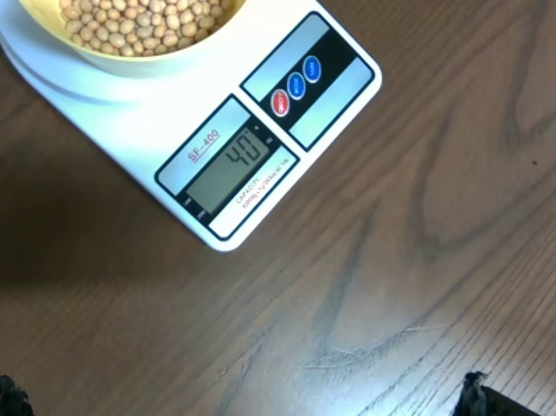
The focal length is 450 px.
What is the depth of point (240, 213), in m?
0.262
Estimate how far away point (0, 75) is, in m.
0.273
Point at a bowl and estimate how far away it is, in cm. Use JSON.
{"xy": [152, 67], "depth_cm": 22.1}
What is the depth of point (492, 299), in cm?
28.6
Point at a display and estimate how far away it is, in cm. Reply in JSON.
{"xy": [215, 187], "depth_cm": 25.9}
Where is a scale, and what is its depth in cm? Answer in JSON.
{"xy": [215, 131], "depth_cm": 26.0}
